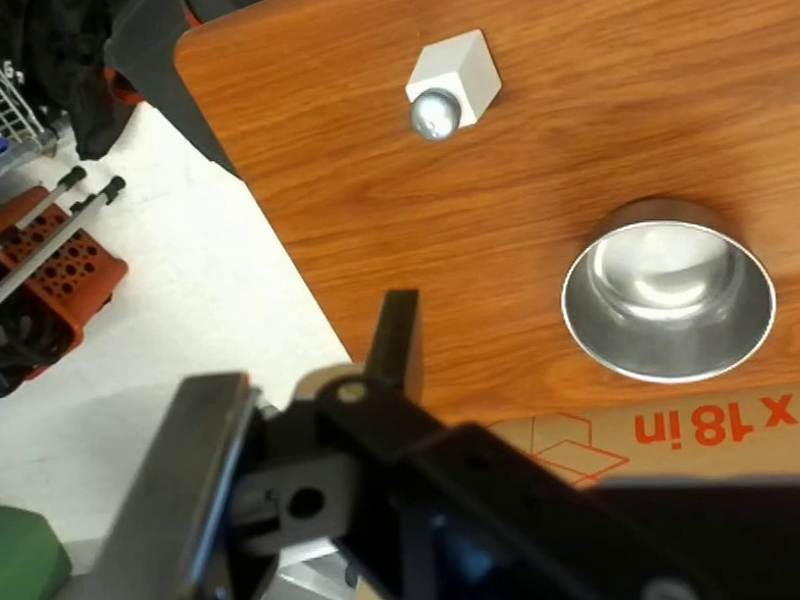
Does the silver bowl seen at (668, 290) surpass 160 millimeters in width?
No
Along the viewing direction, how far away is the silver bowl seen at (668, 290)?
It's about 482 millimeters away.
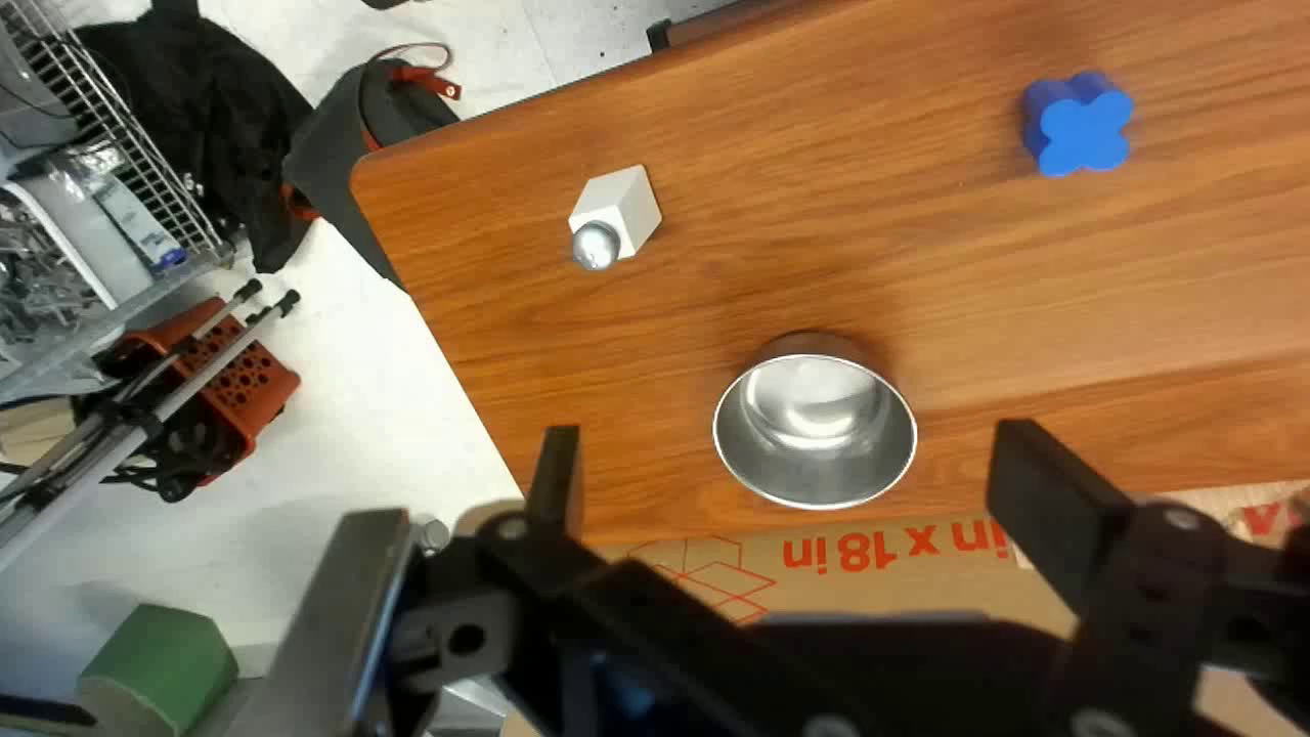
Along the viewing direction, how far away is the silver bowl seen at (816, 431)?
It's about 504 millimeters away.
